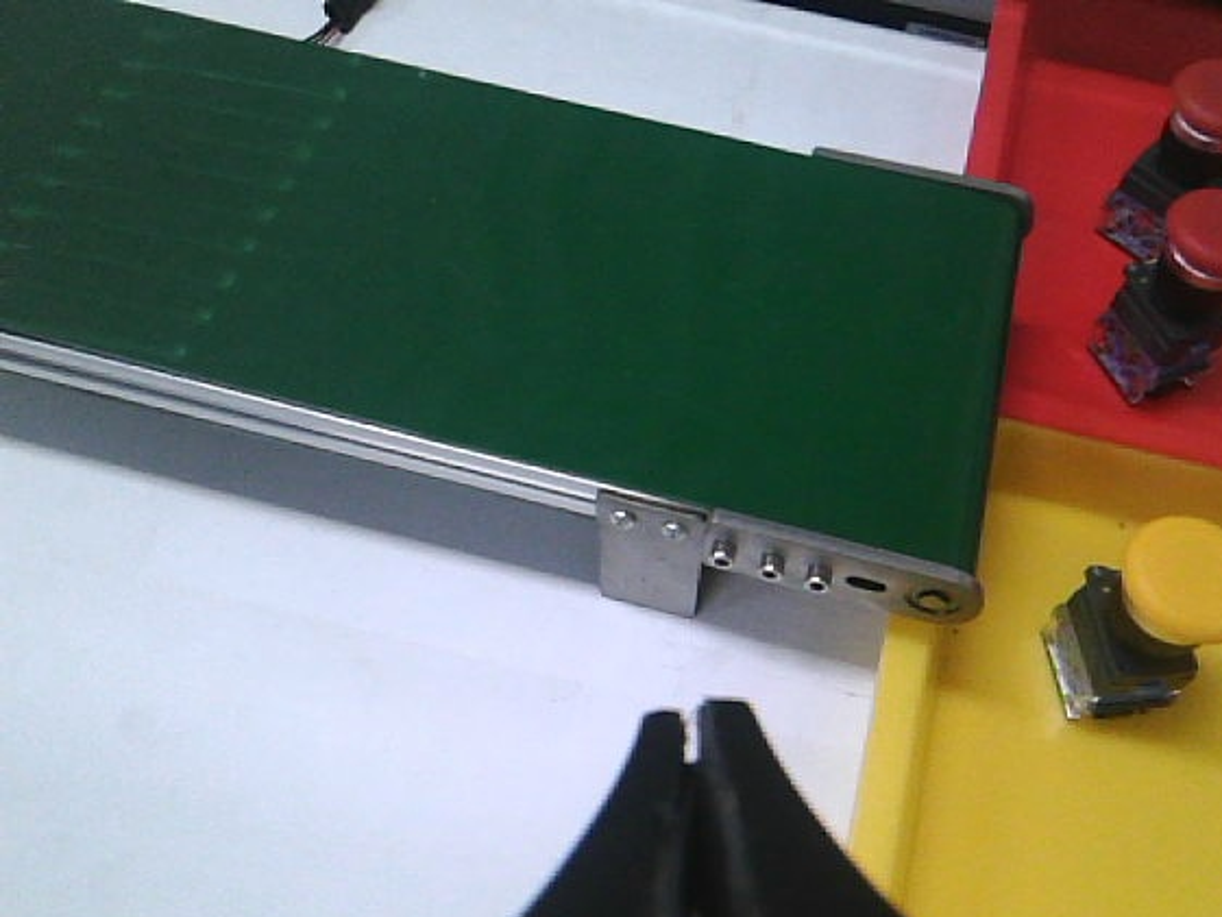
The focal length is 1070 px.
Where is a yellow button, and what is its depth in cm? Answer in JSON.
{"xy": [1192, 587], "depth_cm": 29.3}
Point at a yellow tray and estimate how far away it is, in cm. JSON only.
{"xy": [1168, 876], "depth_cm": 32.6}
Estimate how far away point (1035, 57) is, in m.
0.51
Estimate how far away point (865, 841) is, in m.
0.30
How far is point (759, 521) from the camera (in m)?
0.30
